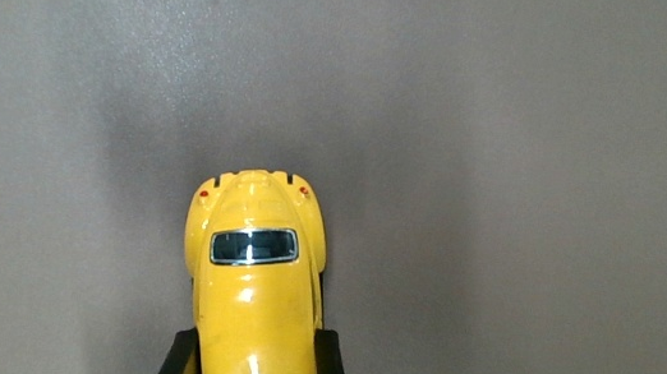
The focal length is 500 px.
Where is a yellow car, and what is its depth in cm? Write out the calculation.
Pixel: (254, 229)
Edges: (194, 321), (321, 321)
Size in the image = 321 - 194 = 127 px
Physical size: about 3.9 cm
Depth = focal length * physical size / size in the image = 500 * 3.9 / 127 = 15.4 cm
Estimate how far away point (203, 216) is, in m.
0.16
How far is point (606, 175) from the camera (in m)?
0.19
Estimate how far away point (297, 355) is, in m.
0.15
